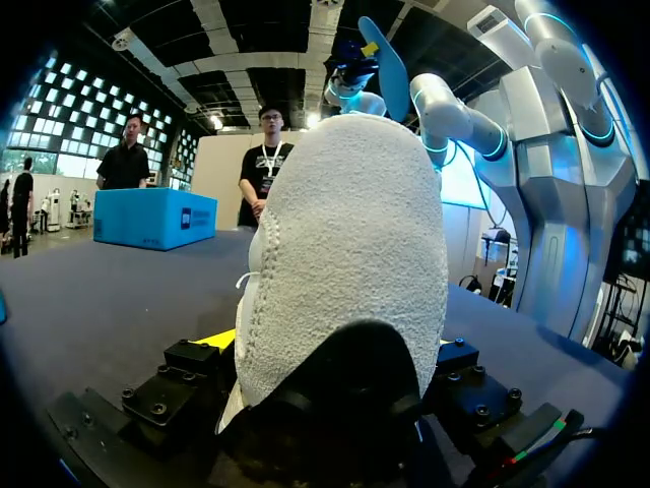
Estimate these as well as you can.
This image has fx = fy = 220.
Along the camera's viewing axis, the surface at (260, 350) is 6.2 cm out.
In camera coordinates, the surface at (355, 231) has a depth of 6.6 cm.
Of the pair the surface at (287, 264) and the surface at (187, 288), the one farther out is the surface at (187, 288).
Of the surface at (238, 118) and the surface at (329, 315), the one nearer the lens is the surface at (329, 315).
